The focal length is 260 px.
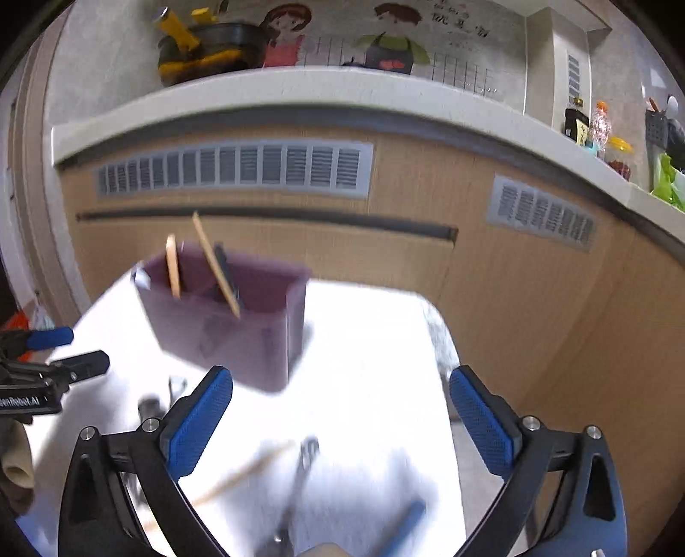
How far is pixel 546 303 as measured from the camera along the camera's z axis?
0.440 metres

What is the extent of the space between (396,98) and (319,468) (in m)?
0.418

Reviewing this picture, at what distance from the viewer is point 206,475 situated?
0.537 ft

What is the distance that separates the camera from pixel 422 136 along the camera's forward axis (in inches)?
12.38

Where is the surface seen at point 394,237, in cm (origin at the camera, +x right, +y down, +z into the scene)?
(8.4, -8.4, 40.1)

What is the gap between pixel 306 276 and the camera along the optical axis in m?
0.251

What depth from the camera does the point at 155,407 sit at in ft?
0.668

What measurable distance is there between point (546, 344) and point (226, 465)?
27.32 inches

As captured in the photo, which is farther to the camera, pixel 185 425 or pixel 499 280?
pixel 499 280

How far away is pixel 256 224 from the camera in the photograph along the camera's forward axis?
40.5 centimetres

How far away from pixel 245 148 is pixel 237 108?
0.067 m

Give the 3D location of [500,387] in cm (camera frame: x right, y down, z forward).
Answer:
(43.5, 26.3, 59.1)

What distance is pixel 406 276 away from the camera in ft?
1.425

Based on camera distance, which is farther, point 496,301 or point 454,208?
point 496,301

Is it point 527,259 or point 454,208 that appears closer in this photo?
point 454,208

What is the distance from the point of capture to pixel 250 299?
0.911 feet

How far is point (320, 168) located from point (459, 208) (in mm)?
219

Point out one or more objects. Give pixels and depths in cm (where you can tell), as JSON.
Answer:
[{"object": "metal utensil", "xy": [304, 463], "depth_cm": 19.1}, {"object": "pot", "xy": [210, 52]}, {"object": "wooden stick", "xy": [248, 471], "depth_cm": 17.6}, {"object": "counter ledge", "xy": [300, 90], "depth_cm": 27.1}]
